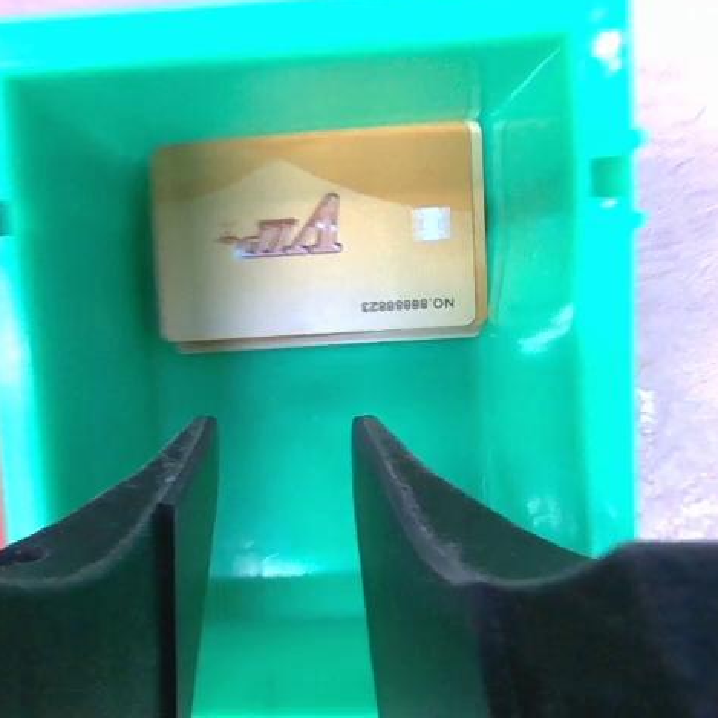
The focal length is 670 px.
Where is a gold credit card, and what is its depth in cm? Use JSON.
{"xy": [320, 227], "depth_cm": 18.1}
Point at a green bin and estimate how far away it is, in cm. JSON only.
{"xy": [91, 86], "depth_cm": 13.3}
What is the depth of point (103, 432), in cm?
16.4
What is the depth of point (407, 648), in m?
0.08
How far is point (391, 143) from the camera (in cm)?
17.7
